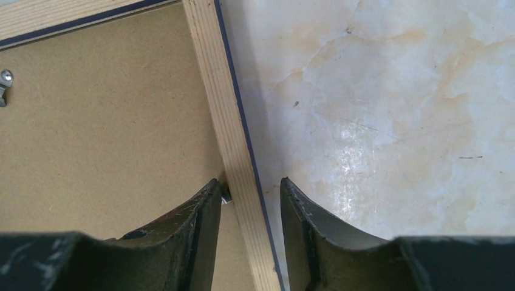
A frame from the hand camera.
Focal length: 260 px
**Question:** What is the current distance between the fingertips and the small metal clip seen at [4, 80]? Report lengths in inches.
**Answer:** About 6.0 in.

